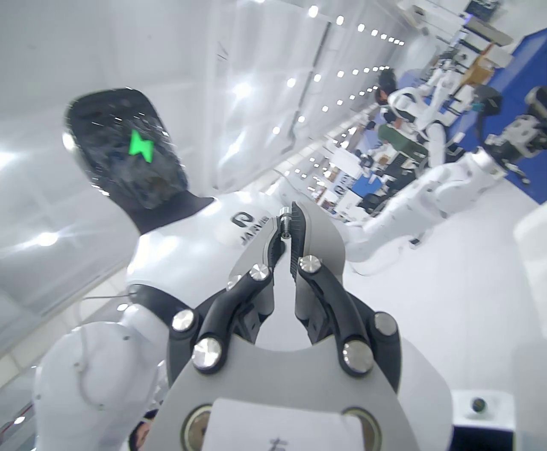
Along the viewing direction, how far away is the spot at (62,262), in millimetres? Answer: 3333
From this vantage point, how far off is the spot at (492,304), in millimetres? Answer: 1174
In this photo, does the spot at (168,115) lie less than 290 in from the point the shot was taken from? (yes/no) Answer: Yes
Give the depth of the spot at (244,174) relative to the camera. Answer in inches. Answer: 232.6
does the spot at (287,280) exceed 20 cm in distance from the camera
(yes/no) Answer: Yes
